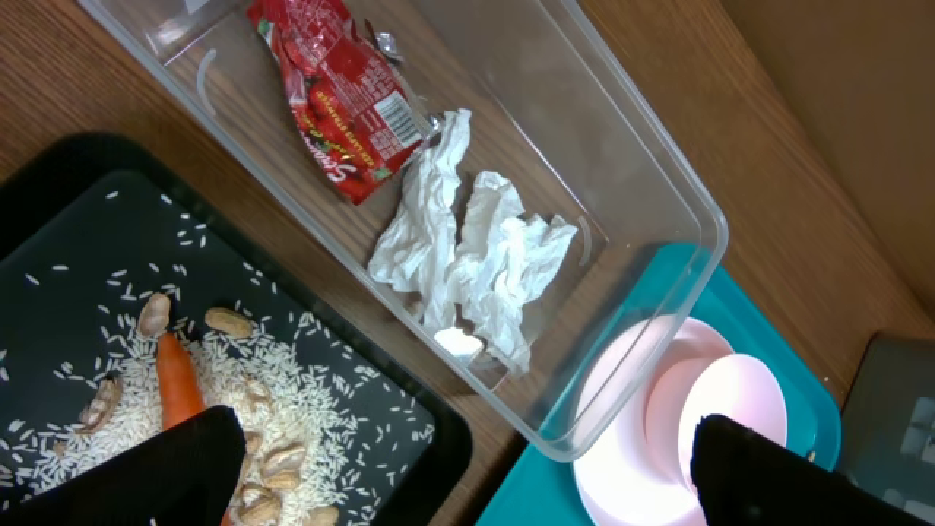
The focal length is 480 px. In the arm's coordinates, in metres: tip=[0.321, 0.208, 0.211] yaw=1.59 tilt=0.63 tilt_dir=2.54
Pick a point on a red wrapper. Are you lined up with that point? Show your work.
Red wrapper: pixel (339, 103)
Where the gripper would land if it went straight down: (329, 331)
Error right in the picture ≈ 0.000 m
Error up in the picture ≈ 0.137 m
Picture right, in the arm's axes = (cos(yaw), sin(yaw)) = (cos(1.59), sin(1.59)) = (-0.019, 1.000)
Picture up, in the arm's axes = (-sin(yaw), cos(yaw)) = (-1.000, -0.019)
Move = error right × picture right + error up × picture up = 0.000 × (-0.019, 1.000) + 0.137 × (-1.000, -0.019) = (-0.137, -0.003) m
Goal = tip + move = (0.321, 0.208) + (-0.137, -0.003) = (0.184, 0.205) m
Length of the move = √((-0.137)² + (-0.003)²) = 0.137 m
Lined up (within 0.02 m)? 0.137 ≥ 0.02, so no
